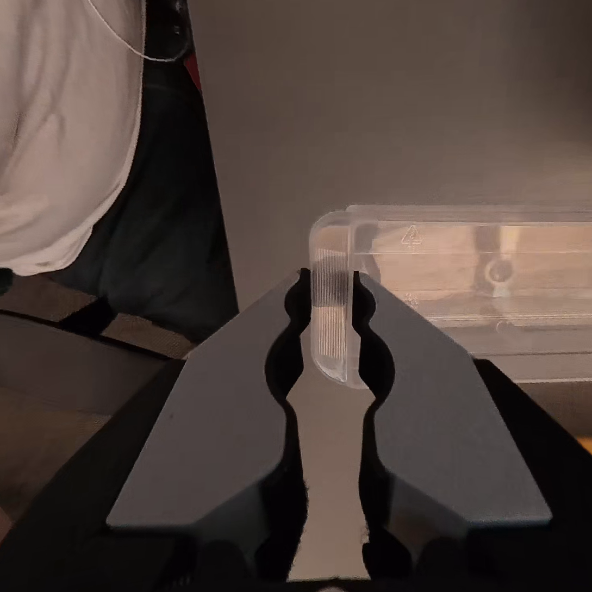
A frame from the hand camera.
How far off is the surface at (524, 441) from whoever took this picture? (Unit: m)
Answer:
0.072 metres from the camera.
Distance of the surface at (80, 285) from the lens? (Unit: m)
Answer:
About 0.510 metres from the camera.
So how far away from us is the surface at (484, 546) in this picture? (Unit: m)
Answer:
0.058 metres.
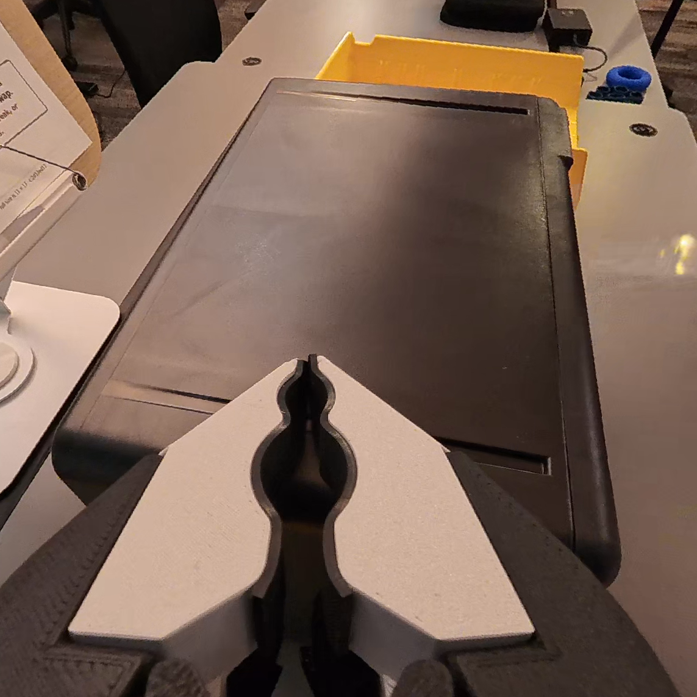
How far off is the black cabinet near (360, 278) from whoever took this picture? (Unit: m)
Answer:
0.187 metres from the camera.
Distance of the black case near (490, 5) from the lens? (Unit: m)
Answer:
About 1.033 metres from the camera.
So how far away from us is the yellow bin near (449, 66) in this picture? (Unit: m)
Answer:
0.660 metres.
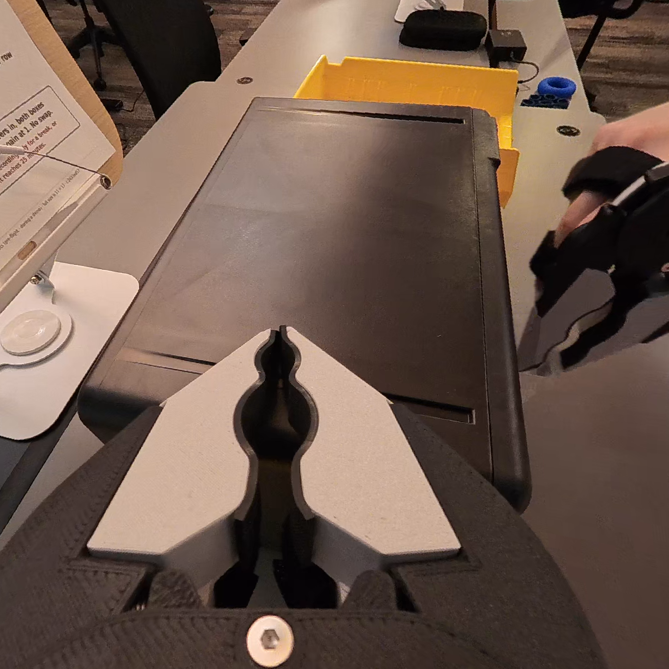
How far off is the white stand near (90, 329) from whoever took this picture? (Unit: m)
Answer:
0.407 metres from the camera.
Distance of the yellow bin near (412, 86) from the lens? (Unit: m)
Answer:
About 0.647 metres from the camera.
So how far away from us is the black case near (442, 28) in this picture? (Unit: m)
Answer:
1.001 metres.
